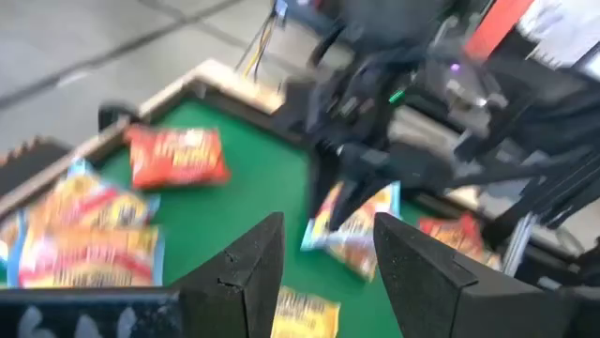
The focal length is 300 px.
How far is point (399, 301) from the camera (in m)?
0.08
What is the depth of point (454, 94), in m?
1.00
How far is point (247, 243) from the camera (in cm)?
7.9
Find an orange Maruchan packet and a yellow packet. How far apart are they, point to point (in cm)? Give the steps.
Orange Maruchan packet: pixel (178, 159), depth ≈ 46.8 cm
Yellow packet: pixel (76, 257), depth ≈ 29.6 cm
Offset in the image plane ≈ 10.9 cm
Depth offset = 46.8 − 29.6 = 17.2 cm
Total distance = √(offset in the image plane² + depth offset²) = √(10.9² + 17.2²) = 20.4 cm
